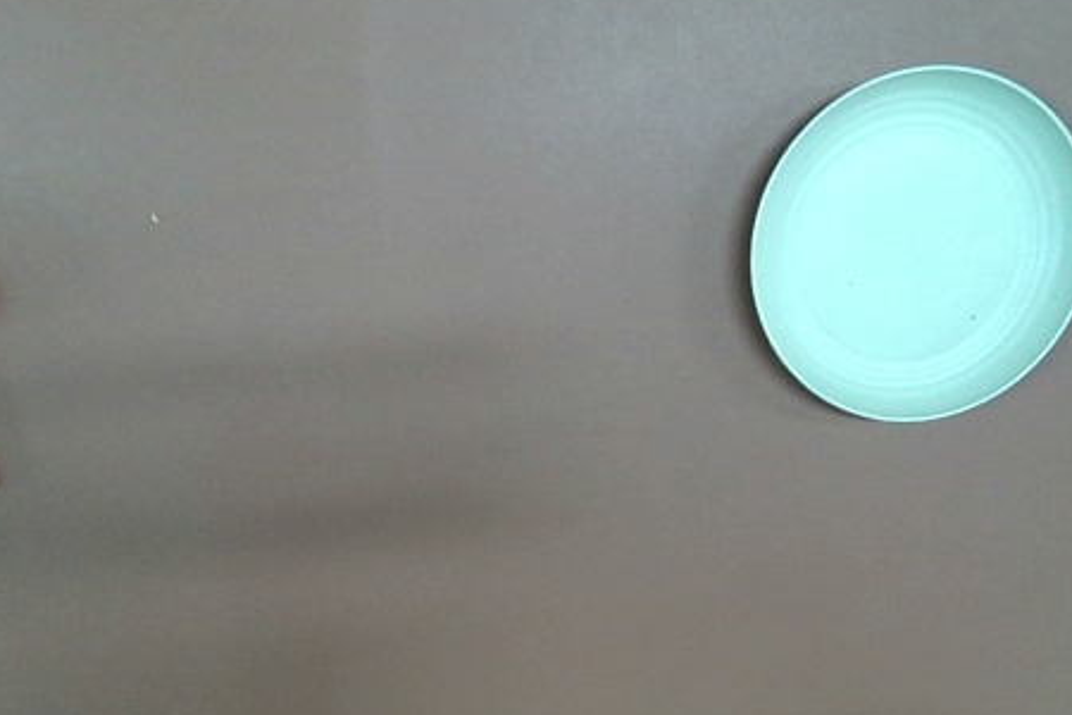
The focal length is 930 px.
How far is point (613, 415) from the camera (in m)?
0.640
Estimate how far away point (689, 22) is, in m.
0.567
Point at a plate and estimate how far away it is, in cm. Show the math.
Pixel: (923, 239)
Edge pixels: (923, 67), (923, 418)
Size in the image = 418 - 67 = 351 px
Actual size ≈ 22.3 cm
Depth = focal length × actual size / size in the image = 930 × 22.3 / 351 = 59.1 cm
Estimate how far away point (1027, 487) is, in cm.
66.0
